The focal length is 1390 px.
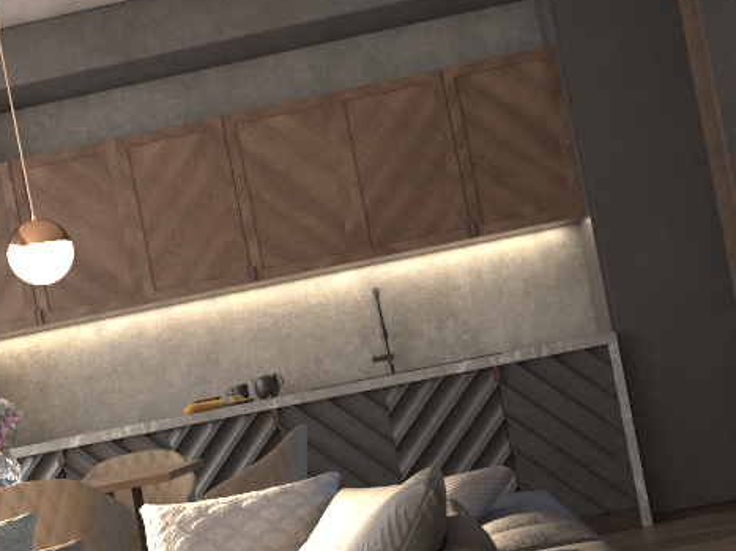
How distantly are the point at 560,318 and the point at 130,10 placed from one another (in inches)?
107

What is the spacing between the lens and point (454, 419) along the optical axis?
6813 mm

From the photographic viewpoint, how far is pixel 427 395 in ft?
22.3

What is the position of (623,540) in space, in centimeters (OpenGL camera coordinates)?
(118, -122, -641)

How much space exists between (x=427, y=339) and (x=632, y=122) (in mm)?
1515

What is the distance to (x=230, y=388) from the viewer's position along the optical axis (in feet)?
23.6

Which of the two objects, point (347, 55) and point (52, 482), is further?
point (347, 55)

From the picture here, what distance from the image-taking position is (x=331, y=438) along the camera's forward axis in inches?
268

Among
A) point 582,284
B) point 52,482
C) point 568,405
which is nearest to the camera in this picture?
point 52,482

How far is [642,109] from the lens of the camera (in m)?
6.95

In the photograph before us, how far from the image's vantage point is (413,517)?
1.94 m

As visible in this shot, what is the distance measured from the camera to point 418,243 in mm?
7092

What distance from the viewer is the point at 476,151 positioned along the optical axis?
7.12 meters

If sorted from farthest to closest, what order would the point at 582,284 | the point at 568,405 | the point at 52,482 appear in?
the point at 582,284 > the point at 568,405 > the point at 52,482

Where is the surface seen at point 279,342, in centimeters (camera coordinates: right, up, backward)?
(-47, -36, -743)

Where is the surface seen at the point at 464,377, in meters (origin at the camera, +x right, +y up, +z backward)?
(0.47, -0.50, -6.82)

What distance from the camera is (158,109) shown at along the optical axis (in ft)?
24.7

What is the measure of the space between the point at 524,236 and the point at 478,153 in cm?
58

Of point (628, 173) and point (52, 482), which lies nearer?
point (52, 482)

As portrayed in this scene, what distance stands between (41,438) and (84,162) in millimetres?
1513

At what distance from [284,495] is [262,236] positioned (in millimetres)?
3821

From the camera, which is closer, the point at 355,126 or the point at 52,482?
the point at 52,482

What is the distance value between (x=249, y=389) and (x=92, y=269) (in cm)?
105
